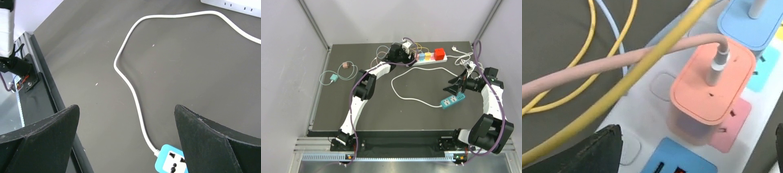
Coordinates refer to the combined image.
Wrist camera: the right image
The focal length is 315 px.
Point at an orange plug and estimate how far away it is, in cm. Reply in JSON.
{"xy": [711, 88], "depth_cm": 13.7}
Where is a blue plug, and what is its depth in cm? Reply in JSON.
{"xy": [758, 20], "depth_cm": 15.2}
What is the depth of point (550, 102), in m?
0.195
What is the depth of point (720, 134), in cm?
16.9
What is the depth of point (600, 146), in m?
0.117
